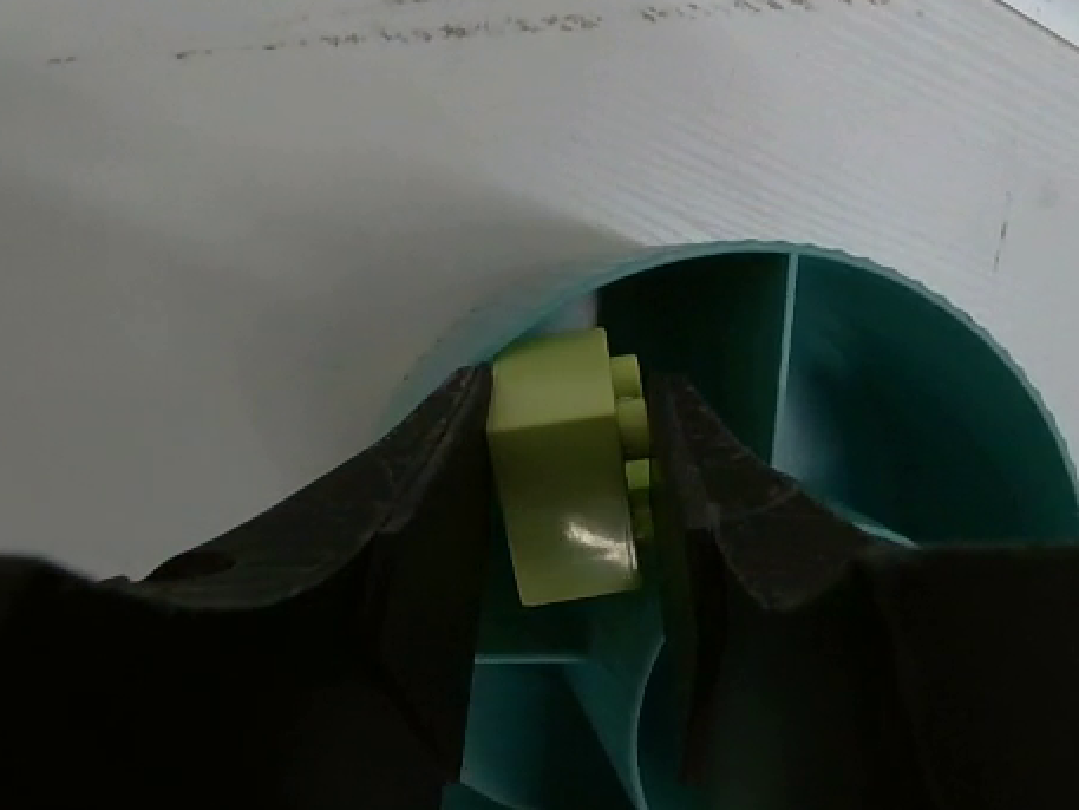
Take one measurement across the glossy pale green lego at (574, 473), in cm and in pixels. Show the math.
Actual size ≈ 4.1 cm
Edge pixels: (553, 336), (593, 595)
Size in the image = √((593 - 553)² + (595 - 336)²) = 262 px
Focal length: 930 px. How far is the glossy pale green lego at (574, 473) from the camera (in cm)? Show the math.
Distance from the camera = focal length · actual size / size in the image = 930 · 4.1 / 262 = 14.6 cm
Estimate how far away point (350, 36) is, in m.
0.236
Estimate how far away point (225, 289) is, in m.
0.230
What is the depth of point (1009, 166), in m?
0.286
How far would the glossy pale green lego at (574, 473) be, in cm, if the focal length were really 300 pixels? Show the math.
Distance from the camera = focal length · actual size / size in the image = 300 · 4.1 / 262 = 4.7 cm
